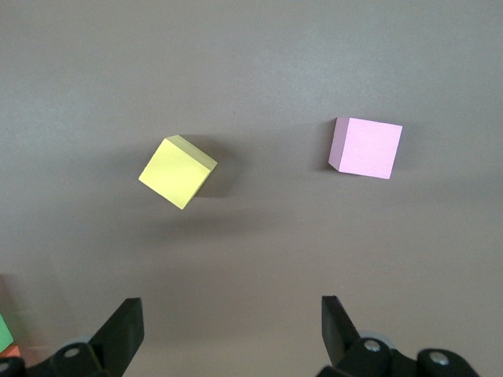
After a pan to centre the pink block near (364, 144) that stops halfway, on which side of centre does the pink block near (364, 144) remain, left or right?
Right.

Seen through the front of a slide of this image, which side holds the pink block near (364, 144), left or right?
Right.

